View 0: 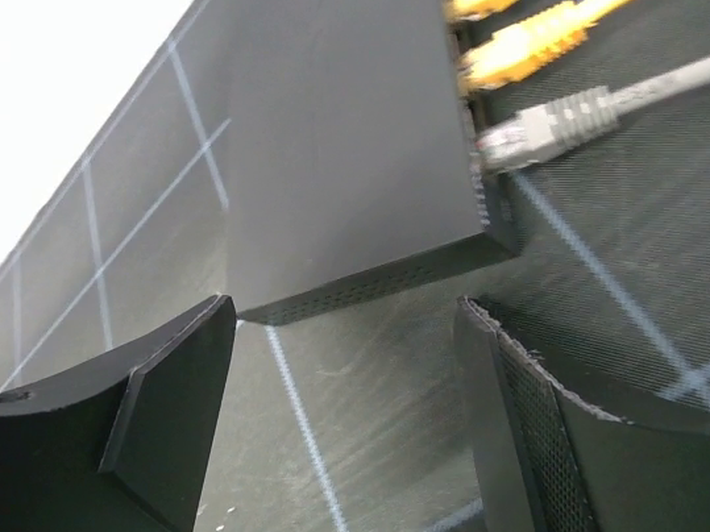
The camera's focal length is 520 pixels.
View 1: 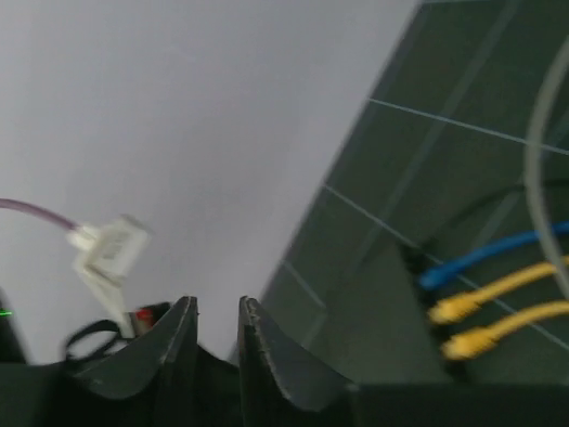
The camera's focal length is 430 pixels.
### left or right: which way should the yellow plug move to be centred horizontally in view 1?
Left.

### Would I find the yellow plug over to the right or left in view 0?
Right.

